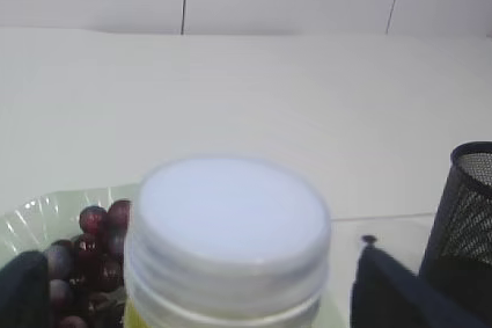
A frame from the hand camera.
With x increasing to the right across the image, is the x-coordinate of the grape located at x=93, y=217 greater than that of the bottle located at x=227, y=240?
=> no
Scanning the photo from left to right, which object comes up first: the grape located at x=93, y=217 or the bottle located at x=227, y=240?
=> the grape
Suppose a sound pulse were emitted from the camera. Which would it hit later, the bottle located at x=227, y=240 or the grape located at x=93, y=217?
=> the grape
